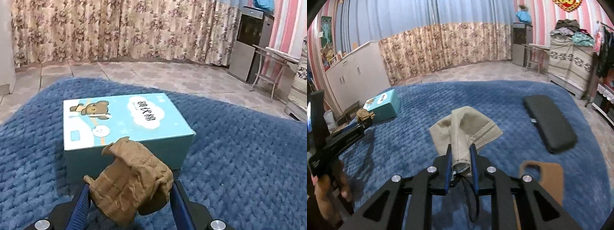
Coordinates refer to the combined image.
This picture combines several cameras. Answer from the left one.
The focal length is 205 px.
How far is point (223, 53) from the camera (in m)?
2.526
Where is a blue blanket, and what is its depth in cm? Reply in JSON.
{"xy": [245, 164], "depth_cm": 20.4}
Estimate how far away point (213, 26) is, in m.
2.247
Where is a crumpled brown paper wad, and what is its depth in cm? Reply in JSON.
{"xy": [133, 187], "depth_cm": 10.7}
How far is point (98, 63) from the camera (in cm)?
212.8
